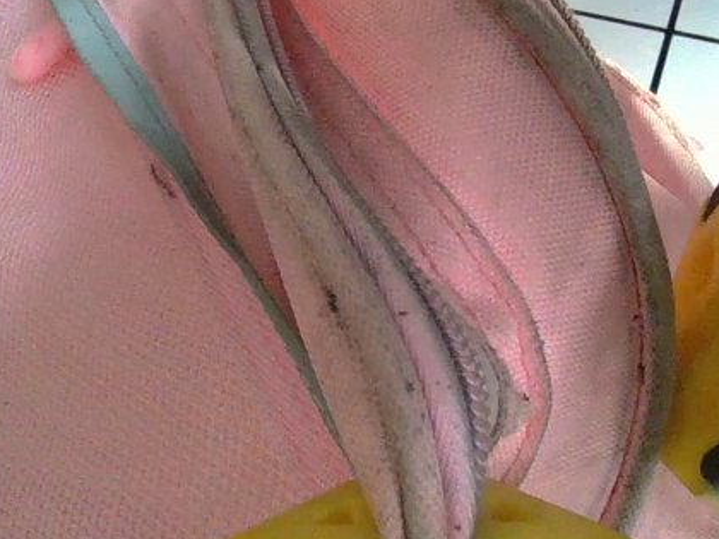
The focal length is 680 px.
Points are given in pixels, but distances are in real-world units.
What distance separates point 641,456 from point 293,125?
7.9 centimetres

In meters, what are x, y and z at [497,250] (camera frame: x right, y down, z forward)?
(0.024, -0.003, 0.114)

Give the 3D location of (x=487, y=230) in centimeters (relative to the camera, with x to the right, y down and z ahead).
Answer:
(2.2, -0.7, 11.5)

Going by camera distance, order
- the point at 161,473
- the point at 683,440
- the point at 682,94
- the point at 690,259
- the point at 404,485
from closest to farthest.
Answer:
the point at 404,485, the point at 683,440, the point at 690,259, the point at 161,473, the point at 682,94

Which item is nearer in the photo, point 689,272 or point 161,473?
point 689,272

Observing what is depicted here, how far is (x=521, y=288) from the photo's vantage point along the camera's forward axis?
0.373 ft

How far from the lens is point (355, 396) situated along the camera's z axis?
0.256 feet

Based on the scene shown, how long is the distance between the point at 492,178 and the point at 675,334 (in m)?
0.040

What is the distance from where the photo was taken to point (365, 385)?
0.252 ft

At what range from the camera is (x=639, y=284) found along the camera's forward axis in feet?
0.364

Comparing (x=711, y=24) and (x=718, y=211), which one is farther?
(x=711, y=24)

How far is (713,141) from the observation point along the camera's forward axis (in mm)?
313

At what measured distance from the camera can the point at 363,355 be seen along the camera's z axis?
7.7 centimetres

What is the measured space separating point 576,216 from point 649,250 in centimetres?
1.3

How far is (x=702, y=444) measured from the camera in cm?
9.3

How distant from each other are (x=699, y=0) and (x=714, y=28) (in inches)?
0.86

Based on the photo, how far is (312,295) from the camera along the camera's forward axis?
0.275 ft

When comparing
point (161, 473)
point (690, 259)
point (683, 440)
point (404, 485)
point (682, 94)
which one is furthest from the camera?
point (682, 94)

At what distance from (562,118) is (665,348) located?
4.2 centimetres

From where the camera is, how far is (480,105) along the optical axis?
115 mm

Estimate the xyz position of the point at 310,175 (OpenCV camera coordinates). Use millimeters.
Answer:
(-6, -12, 88)

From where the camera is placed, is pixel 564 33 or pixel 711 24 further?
pixel 711 24
